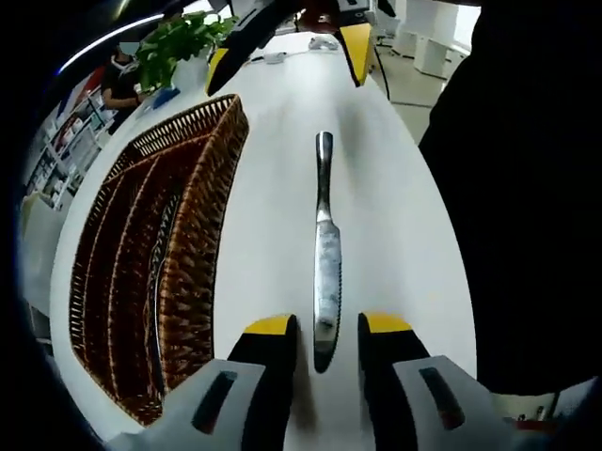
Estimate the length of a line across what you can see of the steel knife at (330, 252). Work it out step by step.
True size: about 1.8 cm
Edge pixels: (315, 252), (340, 253)
Size in the image = sqrt((340 - 315)^2 + (253 - 252)^2) = 25 px
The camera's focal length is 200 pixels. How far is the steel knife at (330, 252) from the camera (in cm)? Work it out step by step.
Distance = focal length * true size / size in the image = 200 * 1.8 / 25 = 14.4 cm
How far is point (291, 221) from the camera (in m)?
0.16
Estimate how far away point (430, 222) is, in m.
0.15
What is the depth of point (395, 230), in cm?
14.8
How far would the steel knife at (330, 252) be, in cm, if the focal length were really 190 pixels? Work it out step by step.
Distance = focal length * true size / size in the image = 190 * 1.8 / 25 = 13.7 cm
